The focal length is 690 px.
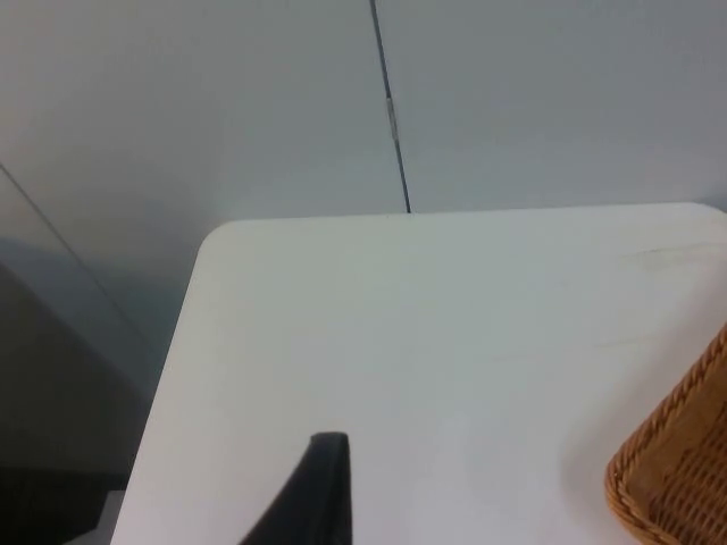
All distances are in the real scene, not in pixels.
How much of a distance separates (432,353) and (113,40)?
1.213ft

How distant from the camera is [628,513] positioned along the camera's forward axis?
443mm

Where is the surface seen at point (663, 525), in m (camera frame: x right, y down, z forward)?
(0.202, 0.164, 0.480)

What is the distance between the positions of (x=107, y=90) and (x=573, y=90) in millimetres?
396

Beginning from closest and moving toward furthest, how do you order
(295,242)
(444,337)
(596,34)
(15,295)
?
(596,34) → (444,337) → (295,242) → (15,295)

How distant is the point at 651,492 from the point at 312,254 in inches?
14.72

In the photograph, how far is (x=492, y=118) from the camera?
60.3cm

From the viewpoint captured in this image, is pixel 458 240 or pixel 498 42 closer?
pixel 498 42

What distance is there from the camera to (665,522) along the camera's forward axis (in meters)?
0.481

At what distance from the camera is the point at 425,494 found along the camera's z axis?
532mm

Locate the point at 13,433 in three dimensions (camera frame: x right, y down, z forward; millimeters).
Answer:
(-614, 256, 1218)

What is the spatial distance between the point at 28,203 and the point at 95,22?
0.895 feet

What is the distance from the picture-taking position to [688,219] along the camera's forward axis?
2.143 ft

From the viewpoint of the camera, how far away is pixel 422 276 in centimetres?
66.1

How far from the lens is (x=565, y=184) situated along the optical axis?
0.660 metres

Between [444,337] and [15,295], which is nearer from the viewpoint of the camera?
[444,337]

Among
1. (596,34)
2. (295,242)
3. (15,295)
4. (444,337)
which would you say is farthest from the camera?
(15,295)

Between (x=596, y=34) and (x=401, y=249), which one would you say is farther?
(x=401, y=249)

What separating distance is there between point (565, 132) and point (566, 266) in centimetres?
12.1

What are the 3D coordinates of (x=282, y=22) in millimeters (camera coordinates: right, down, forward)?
(-66, -203, 541)

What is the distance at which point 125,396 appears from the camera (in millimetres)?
1118

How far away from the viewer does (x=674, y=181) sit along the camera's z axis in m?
0.644

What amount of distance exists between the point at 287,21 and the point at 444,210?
0.251m
